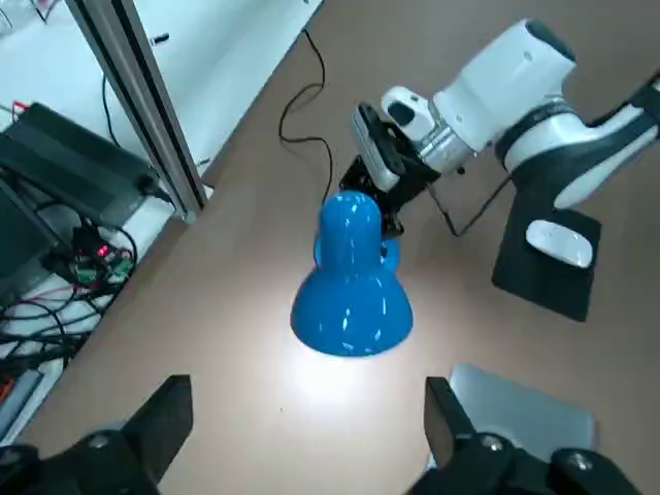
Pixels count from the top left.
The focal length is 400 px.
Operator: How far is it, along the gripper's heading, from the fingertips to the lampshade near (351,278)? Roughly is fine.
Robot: 0.17 metres
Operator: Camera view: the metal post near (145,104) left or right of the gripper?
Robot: left
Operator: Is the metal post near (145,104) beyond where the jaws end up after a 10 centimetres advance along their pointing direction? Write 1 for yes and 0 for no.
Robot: 1
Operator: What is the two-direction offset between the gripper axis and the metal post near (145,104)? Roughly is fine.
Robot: 0.20 metres to the left; 0.18 metres up
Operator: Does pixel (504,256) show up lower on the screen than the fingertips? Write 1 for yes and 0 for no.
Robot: 0
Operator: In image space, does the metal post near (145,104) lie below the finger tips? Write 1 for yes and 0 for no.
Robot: 0
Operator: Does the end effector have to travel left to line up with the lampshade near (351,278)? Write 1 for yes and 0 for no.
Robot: 0
